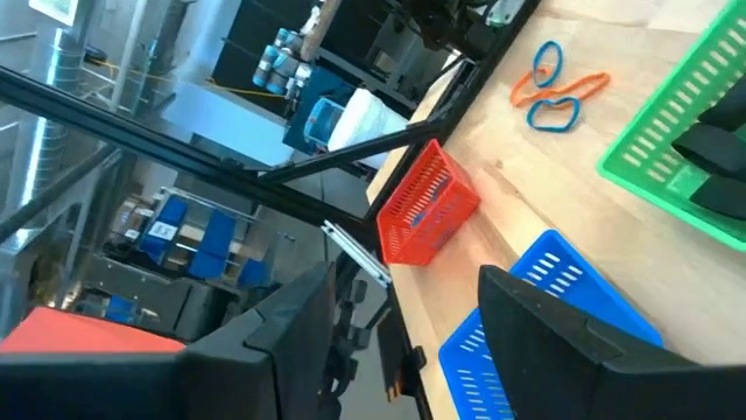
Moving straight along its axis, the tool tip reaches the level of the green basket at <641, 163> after 16.6 centimeters.
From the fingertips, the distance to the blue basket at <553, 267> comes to 23.1 centimeters.
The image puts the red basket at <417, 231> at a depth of 46.7 centimeters.
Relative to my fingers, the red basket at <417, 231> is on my right.
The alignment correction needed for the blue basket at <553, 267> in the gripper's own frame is 13.1 centimeters to the right and 9.0 centimeters down.
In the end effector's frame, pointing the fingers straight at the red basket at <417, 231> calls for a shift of 4.3 centimeters to the right and 13.1 centimeters down.
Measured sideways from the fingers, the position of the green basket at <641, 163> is 18.0 centimeters to the right.
